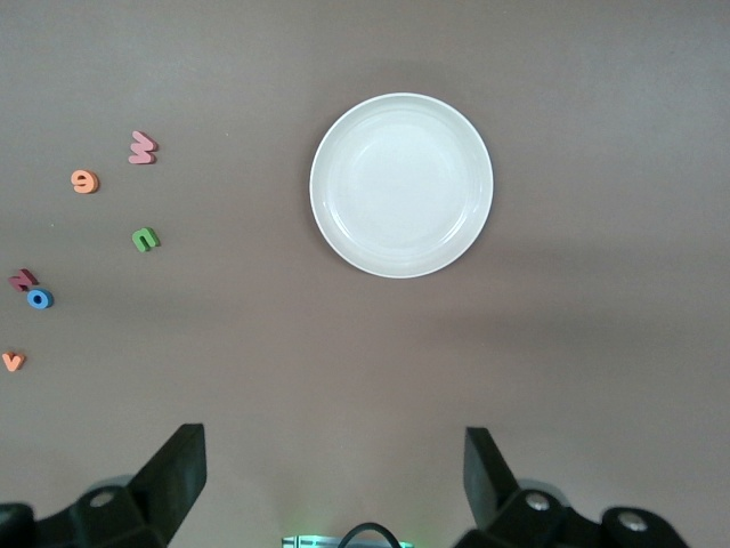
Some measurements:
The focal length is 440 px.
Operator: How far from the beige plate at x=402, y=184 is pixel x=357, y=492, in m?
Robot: ~0.434 meters
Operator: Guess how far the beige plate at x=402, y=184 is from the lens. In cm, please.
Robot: ~49.5 centimeters
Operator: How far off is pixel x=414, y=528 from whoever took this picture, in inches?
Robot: ~25.2 inches
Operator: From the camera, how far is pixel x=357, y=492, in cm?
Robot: ~62.5 centimeters
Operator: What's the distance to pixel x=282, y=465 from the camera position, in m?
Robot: ~0.614 meters
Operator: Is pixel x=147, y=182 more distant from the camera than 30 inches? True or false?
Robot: false
